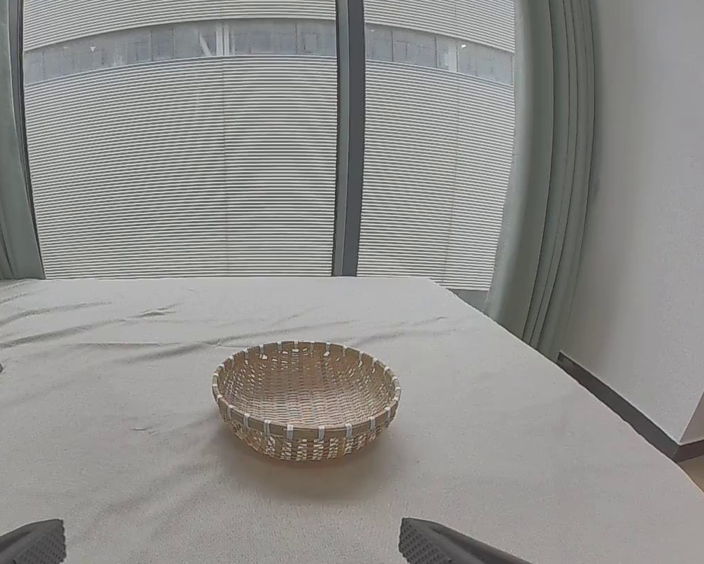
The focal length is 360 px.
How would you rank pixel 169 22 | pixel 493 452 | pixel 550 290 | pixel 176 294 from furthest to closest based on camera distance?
pixel 550 290, pixel 169 22, pixel 176 294, pixel 493 452

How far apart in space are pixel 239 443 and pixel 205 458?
0.183 feet

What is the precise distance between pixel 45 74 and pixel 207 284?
1232 mm

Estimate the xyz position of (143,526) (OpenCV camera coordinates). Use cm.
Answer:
(-21.3, 26.7, 29.1)

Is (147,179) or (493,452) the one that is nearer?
(493,452)

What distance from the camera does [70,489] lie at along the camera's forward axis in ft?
1.01

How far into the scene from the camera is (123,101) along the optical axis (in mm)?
1252

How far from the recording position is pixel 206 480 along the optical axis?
379mm

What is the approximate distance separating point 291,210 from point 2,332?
1.18 meters

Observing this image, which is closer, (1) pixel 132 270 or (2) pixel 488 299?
(1) pixel 132 270

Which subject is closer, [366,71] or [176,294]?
[176,294]

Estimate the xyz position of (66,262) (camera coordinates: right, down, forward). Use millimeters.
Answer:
(-1239, -136, 1281)

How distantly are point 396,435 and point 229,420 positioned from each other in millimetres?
251

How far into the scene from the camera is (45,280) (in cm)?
114.6

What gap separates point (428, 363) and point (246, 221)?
3.351 feet

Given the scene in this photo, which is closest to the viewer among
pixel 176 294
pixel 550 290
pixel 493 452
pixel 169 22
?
pixel 493 452

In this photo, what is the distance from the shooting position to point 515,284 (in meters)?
1.62

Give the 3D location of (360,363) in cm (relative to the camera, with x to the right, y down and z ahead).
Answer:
(1.7, 13.6, 62.1)

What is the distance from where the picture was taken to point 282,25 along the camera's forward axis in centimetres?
136.4

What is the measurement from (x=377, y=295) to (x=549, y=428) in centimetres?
75.7

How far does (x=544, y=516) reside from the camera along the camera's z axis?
398 mm

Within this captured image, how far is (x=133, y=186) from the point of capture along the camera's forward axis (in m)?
1.33

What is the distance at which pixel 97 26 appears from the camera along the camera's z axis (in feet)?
3.76
